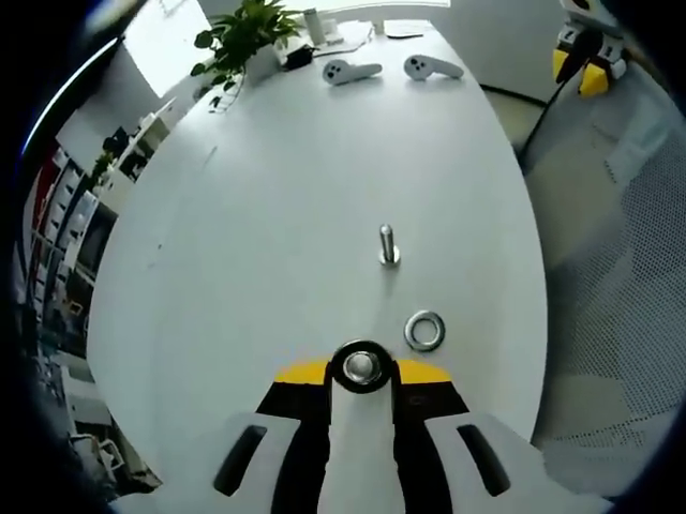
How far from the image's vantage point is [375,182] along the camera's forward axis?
0.26 meters

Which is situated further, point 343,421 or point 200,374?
point 200,374

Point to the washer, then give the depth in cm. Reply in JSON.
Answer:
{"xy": [424, 331], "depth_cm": 18.9}

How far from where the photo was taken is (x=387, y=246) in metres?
0.18

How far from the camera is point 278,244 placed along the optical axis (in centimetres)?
25.3

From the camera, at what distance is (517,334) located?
169 millimetres

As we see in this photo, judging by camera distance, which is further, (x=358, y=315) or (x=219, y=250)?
(x=219, y=250)

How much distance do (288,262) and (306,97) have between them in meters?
0.40

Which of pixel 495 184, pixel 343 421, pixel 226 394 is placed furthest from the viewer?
pixel 495 184

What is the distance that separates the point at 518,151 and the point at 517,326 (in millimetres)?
255

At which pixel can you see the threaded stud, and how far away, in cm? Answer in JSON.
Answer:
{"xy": [387, 245], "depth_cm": 18.0}

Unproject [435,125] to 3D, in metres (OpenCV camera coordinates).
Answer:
(0.119, -0.205, 0.288)

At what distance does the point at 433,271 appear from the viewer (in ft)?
0.69

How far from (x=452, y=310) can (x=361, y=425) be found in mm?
136

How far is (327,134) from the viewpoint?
0.32 m

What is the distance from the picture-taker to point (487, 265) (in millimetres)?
200

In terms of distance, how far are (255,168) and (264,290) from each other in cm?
21.2

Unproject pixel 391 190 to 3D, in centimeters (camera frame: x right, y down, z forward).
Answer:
(3.9, -8.1, 25.3)

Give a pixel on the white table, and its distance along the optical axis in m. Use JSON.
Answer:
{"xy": [268, 236], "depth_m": 0.260}

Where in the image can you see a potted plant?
(244, 38)

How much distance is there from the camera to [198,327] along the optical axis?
0.23 meters
